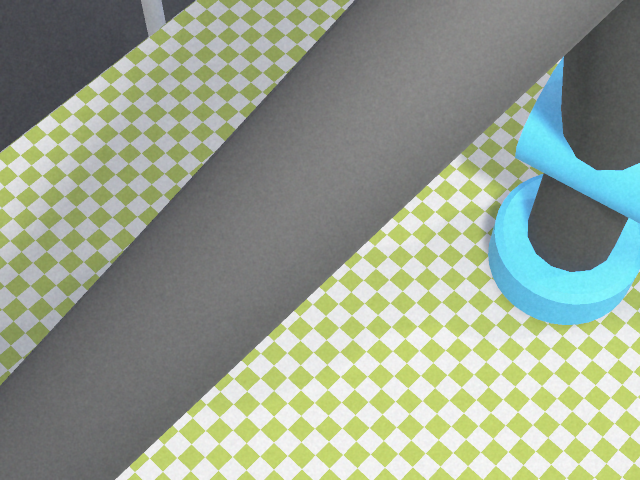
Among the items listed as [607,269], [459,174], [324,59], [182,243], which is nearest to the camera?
[324,59]

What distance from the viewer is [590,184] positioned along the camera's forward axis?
514 millimetres

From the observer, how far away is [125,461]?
0.35 metres

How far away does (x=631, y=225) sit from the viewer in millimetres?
617

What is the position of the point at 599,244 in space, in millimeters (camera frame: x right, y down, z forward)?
(141, 2, 578)

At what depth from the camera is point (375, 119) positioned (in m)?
0.28

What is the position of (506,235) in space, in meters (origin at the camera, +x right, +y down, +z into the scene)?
(0.100, -0.002, 0.614)

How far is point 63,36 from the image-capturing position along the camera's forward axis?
1755 mm

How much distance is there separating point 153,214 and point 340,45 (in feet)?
1.28

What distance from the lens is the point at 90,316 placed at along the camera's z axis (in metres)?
0.33

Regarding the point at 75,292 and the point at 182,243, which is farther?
the point at 75,292

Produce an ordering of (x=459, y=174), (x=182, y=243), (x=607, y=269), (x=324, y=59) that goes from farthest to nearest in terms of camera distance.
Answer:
(x=459, y=174) > (x=607, y=269) > (x=182, y=243) > (x=324, y=59)

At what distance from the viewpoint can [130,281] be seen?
0.32 m

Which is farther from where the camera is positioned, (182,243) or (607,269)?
(607,269)

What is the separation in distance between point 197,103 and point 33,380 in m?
0.38

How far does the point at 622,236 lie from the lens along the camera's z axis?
0.61 m

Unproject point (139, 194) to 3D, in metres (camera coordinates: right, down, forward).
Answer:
(-0.105, -0.026, 0.666)

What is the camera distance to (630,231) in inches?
24.21

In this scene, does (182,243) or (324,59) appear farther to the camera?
(182,243)

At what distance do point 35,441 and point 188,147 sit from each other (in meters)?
0.36

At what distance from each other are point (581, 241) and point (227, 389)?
0.20 m

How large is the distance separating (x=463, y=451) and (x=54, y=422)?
303 mm

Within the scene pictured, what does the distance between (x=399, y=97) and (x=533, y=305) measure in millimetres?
358
